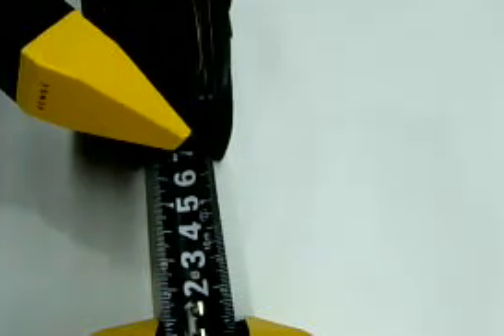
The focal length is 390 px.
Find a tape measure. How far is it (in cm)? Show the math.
Pixel: (191, 276)
Edge pixels: (153, 258), (224, 249)
Apparent span = √((224 - 153)² + (258 - 249)²) = 72 px
Physical span ≈ 2.2 cm
Distance from the camera = focal length · physical span / apparent span = 390 · 2.2 / 72 = 11.9 cm
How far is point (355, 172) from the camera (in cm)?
14.4
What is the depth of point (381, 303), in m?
0.119
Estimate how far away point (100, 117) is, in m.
0.107
